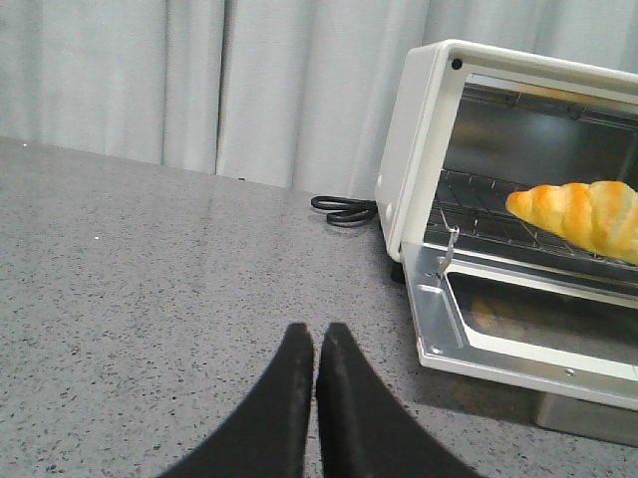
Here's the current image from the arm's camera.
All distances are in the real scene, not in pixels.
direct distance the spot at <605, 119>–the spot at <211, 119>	45.1 cm
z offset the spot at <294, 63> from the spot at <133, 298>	30.1 cm
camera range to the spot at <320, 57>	64.5 cm
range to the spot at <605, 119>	43.8 cm
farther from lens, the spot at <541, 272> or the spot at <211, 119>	The spot at <211, 119>
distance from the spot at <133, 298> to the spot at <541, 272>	31.6 cm
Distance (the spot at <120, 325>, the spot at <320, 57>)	45.8 cm
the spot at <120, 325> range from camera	30.1 cm
